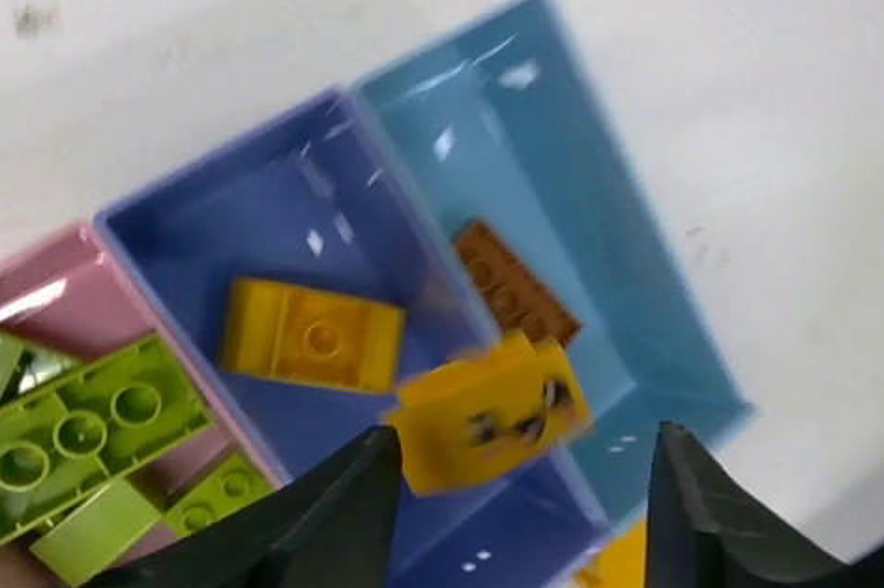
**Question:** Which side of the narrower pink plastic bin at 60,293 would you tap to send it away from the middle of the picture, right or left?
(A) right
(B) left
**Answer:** A

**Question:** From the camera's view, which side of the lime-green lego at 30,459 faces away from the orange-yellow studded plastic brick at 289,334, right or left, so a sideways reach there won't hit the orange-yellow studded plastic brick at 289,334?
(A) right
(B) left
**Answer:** B

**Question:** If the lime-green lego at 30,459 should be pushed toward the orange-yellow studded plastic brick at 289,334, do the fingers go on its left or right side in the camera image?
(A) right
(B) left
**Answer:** B

